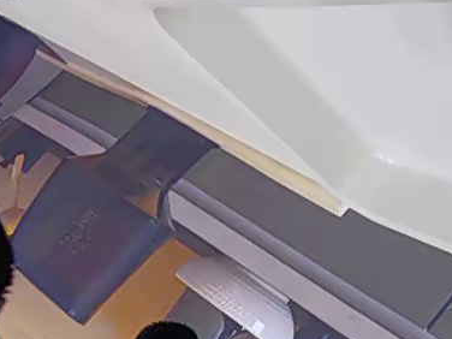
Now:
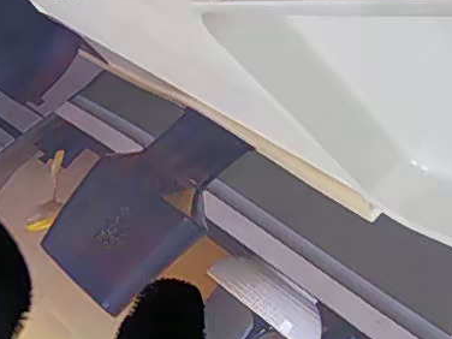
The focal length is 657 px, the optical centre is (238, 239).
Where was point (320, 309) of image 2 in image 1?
[292, 308]
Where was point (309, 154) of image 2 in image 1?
[275, 150]
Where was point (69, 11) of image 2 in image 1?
[19, 10]
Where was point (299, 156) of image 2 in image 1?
[265, 152]
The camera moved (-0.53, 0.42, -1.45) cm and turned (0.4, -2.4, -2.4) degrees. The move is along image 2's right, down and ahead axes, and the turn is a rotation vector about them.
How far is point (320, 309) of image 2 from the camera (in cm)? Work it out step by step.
Same point in image 1: (292, 308)
Lens distortion: small
Without the rotation = (292, 308) rotated by (-0.4, 2.4, 2.4) degrees = (317, 316)
Shift in y = 316 - 309 = 7 px, too small to triangulate
Depth ≈ 62.0 cm
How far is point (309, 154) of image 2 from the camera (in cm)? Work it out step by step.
Same point in image 1: (275, 150)
Lens distortion: small
Without the rotation = (275, 150) rotated by (-0.4, 2.4, 2.4) degrees = (306, 157)
Shift in x = 306 - 309 = -3 px, too small to triangulate
Depth ≈ 67.6 cm
